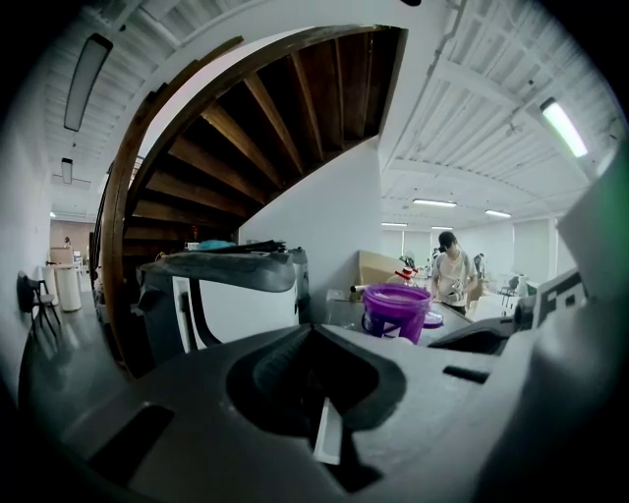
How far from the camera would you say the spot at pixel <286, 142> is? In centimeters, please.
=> 102.1 cm
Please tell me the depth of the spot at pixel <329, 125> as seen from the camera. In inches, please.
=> 42.9 in
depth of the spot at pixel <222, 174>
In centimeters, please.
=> 95.7 cm
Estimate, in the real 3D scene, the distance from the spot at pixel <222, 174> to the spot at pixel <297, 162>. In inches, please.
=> 28.1 in
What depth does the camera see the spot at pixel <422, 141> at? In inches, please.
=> 57.7 in
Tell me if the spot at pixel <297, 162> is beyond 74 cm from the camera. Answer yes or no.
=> yes
